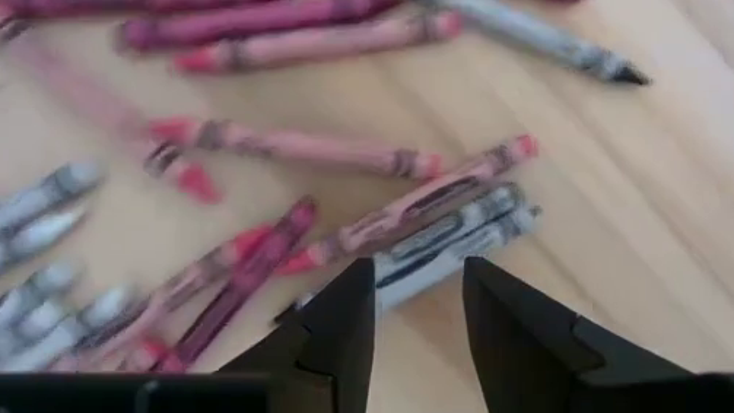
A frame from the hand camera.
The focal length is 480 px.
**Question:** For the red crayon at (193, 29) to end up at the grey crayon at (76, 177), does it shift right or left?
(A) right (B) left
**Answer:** (B)

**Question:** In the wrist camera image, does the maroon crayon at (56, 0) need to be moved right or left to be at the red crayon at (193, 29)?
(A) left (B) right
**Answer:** (B)

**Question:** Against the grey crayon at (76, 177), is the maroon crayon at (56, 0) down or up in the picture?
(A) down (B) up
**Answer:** (B)

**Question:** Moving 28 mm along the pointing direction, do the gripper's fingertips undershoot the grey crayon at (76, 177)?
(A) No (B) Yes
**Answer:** (B)

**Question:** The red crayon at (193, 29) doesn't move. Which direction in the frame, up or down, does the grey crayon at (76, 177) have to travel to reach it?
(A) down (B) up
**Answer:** (B)

